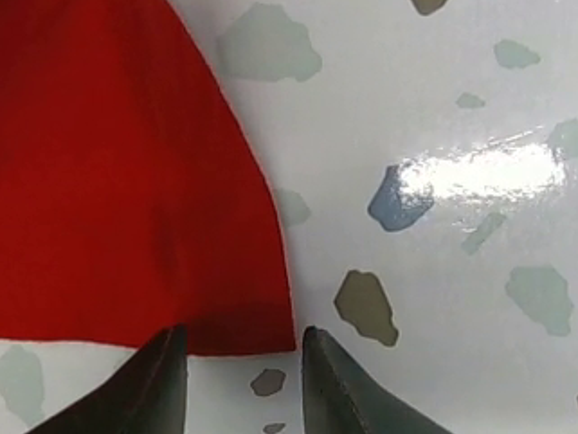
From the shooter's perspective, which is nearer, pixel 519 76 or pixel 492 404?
pixel 519 76

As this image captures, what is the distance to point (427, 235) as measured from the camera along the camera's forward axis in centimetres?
14.7

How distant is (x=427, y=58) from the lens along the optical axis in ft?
0.449

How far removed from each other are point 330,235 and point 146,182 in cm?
3.9

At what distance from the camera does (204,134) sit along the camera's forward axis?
139 mm

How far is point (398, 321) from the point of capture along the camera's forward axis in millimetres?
154

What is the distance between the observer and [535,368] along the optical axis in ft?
0.513

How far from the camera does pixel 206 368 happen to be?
0.518 feet

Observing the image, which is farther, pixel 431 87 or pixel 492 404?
pixel 492 404

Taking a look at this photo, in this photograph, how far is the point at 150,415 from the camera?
3.83 inches

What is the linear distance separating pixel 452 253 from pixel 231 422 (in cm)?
6.4

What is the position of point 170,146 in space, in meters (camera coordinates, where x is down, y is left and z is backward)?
(-0.014, 0.023, -0.139)

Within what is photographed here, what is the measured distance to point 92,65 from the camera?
13.2 cm

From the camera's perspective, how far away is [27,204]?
14.5cm

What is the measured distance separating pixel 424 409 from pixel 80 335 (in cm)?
7.9

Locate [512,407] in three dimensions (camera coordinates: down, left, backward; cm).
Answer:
(4.3, -5.0, -15.9)

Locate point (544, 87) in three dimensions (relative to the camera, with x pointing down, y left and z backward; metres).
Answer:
(-0.024, -0.048, -0.138)

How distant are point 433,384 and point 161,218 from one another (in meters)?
0.070

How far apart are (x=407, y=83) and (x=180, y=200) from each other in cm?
5.0

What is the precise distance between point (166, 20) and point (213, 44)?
0.010 m
